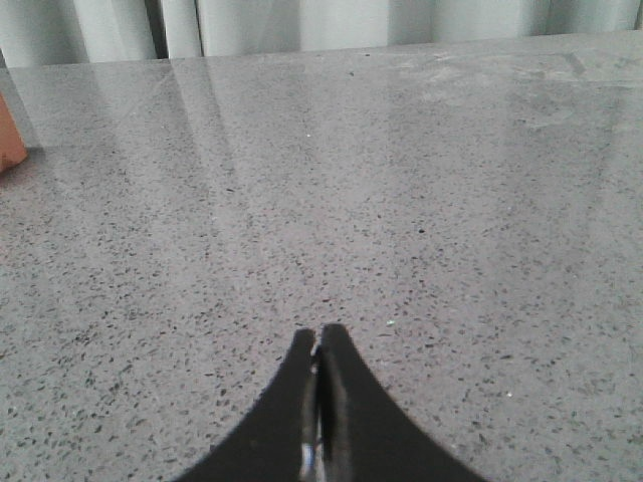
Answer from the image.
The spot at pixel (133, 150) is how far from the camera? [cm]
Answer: About 38 centimetres.
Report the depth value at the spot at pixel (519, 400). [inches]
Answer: About 7 inches.
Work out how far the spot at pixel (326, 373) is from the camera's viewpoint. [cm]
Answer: About 9 centimetres.
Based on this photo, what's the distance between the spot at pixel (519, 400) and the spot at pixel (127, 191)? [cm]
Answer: About 26 centimetres.
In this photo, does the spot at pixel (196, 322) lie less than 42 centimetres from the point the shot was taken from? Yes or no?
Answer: Yes.
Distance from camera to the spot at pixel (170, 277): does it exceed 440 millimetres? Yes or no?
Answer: No.
